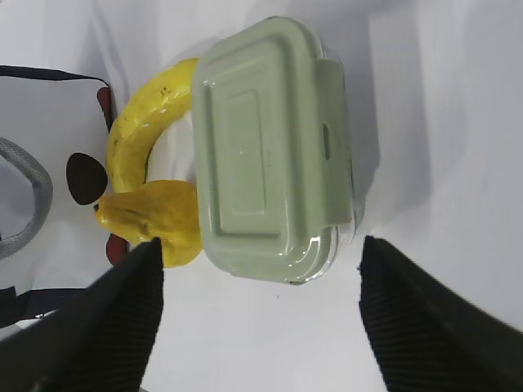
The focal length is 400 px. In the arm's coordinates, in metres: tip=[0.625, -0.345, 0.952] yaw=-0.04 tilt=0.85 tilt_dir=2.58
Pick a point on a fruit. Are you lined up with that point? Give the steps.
Fruit: pixel (162, 101)
Going straight down, the gripper lands at: (430, 218)
Error right in the image ~ -0.213 m
Error up in the image ~ 0.084 m
Image right, in the arm's axes = (cos(yaw), sin(yaw)) = (cos(-0.04), sin(-0.04)) = (0.999, -0.040)
Image up, in the arm's axes = (-sin(yaw), cos(yaw)) = (0.040, 0.999)
Move = error right * image right + error up * image up = -0.213 * (0.999, -0.040) + 0.084 * (0.040, 0.999) = (-0.209, 0.092) m
New position = tip + move = (0.625, -0.345) + (-0.209, 0.092) = (0.416, -0.253) m
Distance to move = sqrt((-0.209)**2 + 0.092**2) = 0.228 m
Lined up (within 0.02 m)? 0.228 >= 0.02, so no
